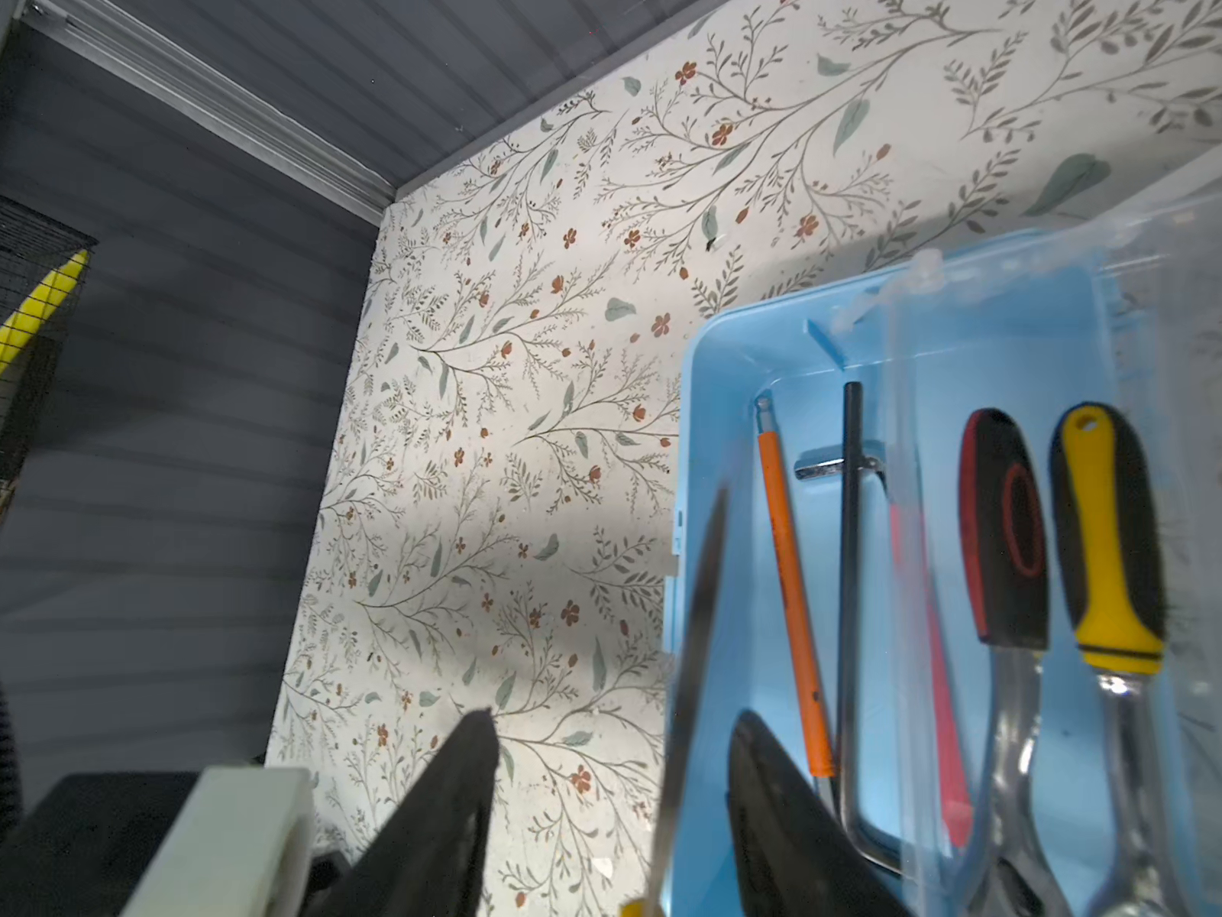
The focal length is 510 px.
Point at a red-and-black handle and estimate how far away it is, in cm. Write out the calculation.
Location: (1002, 529)
Edge pixels: (992, 408), (1012, 647)
Size in the image = √((1012 − 992)² + (647 − 408)²) = 240 px
Physical size ≈ 6.5 cm
Distance = focal length × physical size / size in the image = 510 × 6.5 / 240 = 13.8 cm
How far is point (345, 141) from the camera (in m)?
0.681
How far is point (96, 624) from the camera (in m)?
0.541
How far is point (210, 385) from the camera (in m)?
0.617
